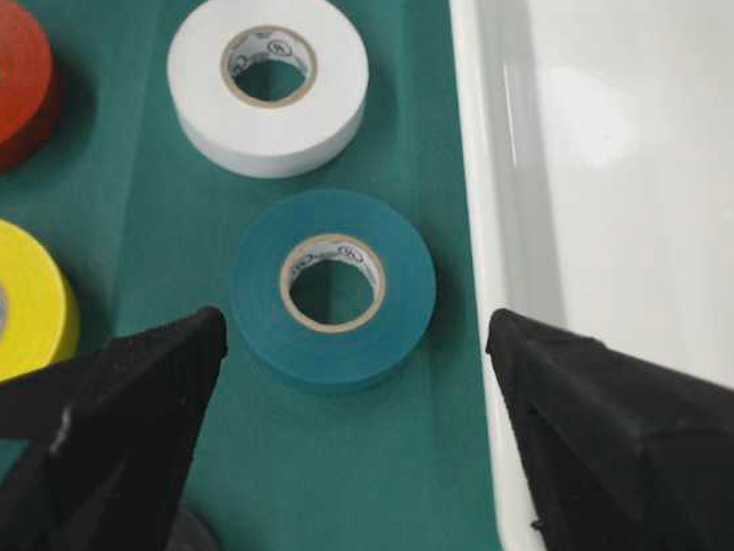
Measured from the camera, the farther of the spot at (485, 179) and the spot at (643, 133) is the spot at (643, 133).
Of the spot at (652, 373) and the spot at (486, 310), the one in front from the camera's view is the spot at (652, 373).
Comparing the spot at (396, 430) and the spot at (81, 477), the smaller distance from the camera belongs to the spot at (81, 477).
The range from the camera to the spot at (51, 523) is 0.090 m.
distance from the spot at (51, 523) to the spot at (396, 430) is roughly 0.217 m
Going straight from the spot at (486, 310) to the spot at (643, 133) covers 0.126 m.
The spot at (81, 477) lies at a distance from the spot at (652, 373) of about 0.071 m.
